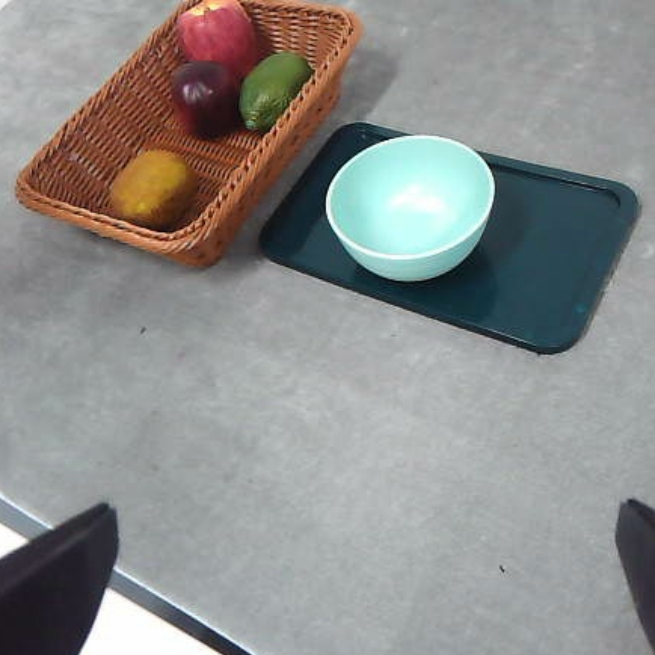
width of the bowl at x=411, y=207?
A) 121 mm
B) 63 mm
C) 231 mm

A

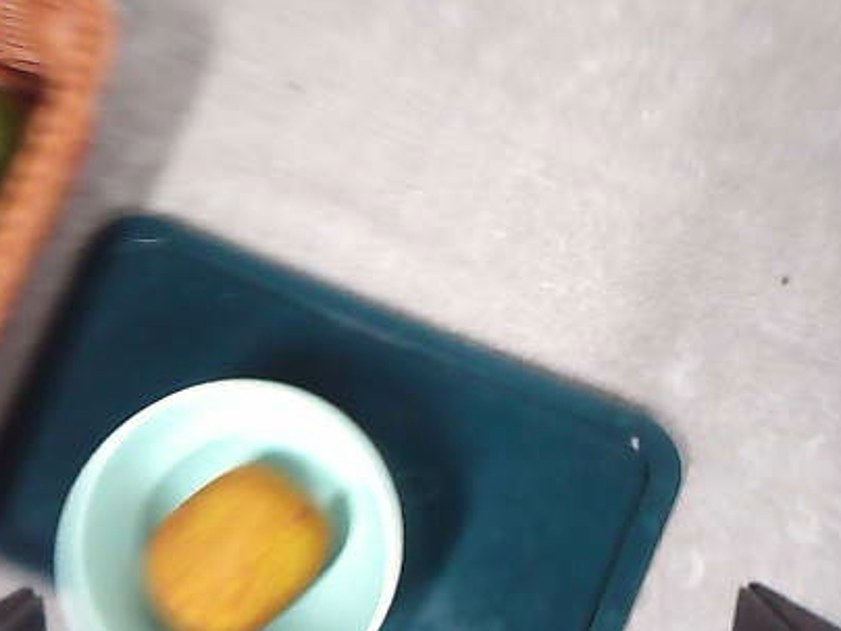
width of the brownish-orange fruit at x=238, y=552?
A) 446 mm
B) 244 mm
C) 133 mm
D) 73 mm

D

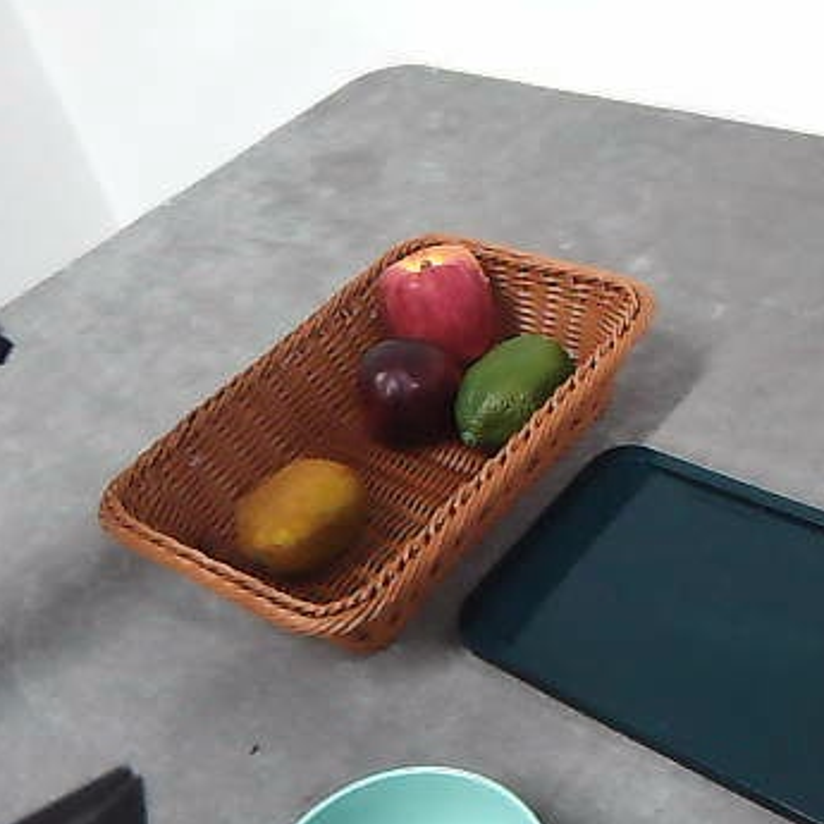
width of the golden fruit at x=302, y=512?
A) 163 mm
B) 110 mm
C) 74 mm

C

